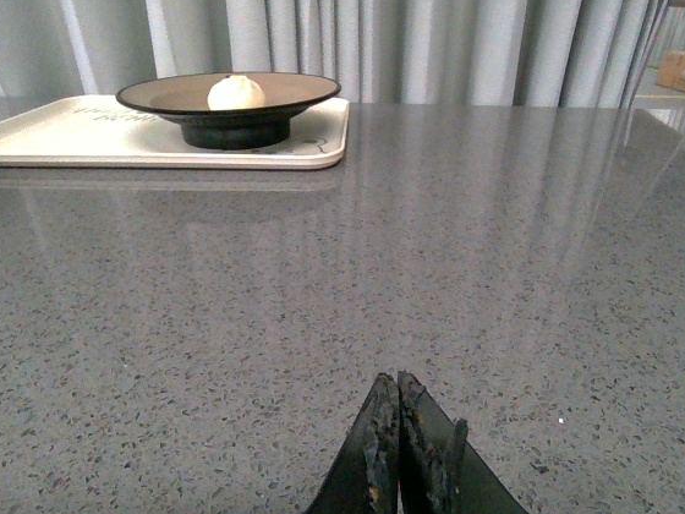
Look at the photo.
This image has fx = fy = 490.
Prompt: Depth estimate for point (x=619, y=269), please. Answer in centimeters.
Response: Roughly 28.3 centimeters from the viewpoint.

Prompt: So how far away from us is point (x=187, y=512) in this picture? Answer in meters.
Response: The camera is 0.149 meters from point (x=187, y=512).

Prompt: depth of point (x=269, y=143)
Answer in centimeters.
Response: It's about 49.5 centimeters away.

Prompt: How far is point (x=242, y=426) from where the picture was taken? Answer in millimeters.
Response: I'd estimate 179 millimeters.

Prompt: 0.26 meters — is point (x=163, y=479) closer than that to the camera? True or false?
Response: True

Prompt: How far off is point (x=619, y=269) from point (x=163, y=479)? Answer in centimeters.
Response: My estimate is 26.3 centimeters.

